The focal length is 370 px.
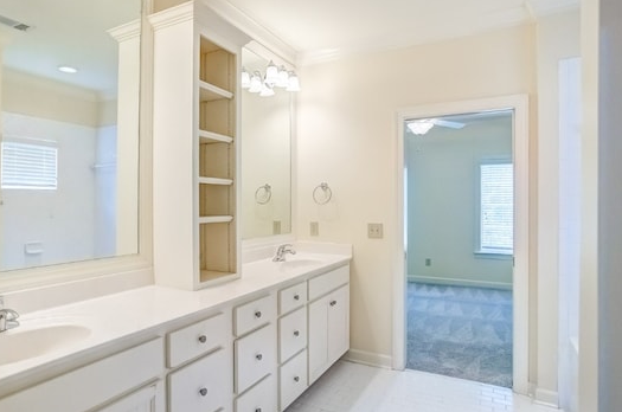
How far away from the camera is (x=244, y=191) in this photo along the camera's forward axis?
2.73 meters

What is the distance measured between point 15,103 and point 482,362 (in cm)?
349

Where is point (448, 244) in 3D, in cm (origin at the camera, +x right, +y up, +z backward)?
(210, -59, -587)

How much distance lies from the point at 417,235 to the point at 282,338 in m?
4.35

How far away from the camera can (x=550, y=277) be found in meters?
2.45

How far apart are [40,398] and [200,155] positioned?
4.98 ft

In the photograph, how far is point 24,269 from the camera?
1446mm

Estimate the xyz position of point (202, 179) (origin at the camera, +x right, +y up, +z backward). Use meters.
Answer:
(-0.57, 0.14, -1.92)

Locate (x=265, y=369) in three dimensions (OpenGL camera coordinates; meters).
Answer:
(-0.24, -0.87, -1.98)

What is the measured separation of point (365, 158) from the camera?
3050 millimetres

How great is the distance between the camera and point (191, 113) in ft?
6.00

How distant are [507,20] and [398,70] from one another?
2.51 ft

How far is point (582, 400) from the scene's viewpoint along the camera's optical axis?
4.16 feet

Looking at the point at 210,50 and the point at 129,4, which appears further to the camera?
the point at 210,50

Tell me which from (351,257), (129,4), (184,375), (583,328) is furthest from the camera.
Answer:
(351,257)

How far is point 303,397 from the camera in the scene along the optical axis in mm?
2494

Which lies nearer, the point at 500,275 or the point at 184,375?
the point at 184,375

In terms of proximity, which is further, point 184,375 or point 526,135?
point 526,135

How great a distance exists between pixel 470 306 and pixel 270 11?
4.09m

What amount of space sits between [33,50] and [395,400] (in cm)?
275

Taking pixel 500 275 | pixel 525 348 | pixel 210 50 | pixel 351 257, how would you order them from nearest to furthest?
pixel 210 50, pixel 525 348, pixel 351 257, pixel 500 275

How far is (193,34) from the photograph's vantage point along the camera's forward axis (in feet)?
5.93

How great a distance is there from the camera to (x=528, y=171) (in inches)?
99.8
